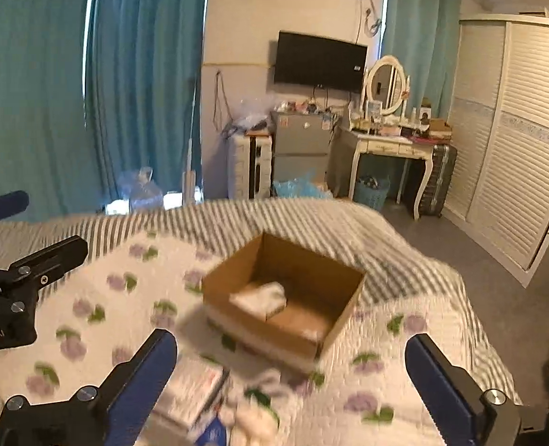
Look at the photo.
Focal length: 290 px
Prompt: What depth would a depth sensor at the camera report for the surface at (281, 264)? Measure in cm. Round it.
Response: 58

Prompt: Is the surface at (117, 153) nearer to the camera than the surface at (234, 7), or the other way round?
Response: surface at (234, 7)

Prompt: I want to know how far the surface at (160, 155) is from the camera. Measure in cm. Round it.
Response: 220

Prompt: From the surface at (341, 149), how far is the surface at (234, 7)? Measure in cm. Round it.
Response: 143

